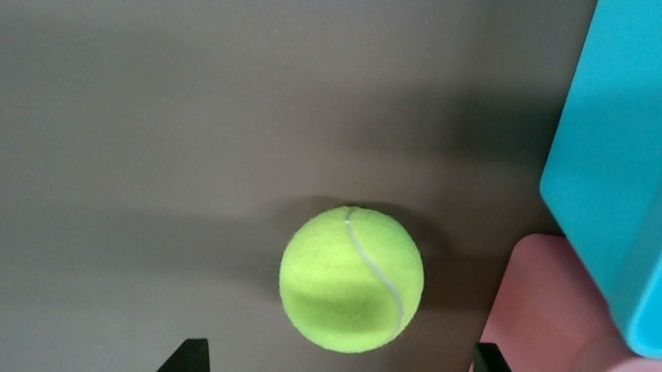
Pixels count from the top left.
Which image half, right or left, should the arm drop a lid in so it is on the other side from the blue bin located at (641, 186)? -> left
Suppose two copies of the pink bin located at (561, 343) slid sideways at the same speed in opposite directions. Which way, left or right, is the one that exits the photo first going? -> right
